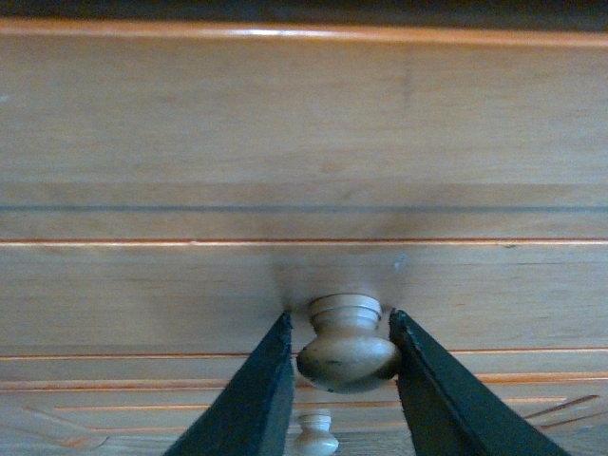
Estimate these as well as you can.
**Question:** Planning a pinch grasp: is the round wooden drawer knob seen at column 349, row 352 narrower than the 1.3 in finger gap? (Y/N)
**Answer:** Y

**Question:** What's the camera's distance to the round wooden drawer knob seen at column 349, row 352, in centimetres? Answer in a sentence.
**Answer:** The range from the camera to the round wooden drawer knob seen at column 349, row 352 is 8 cm.

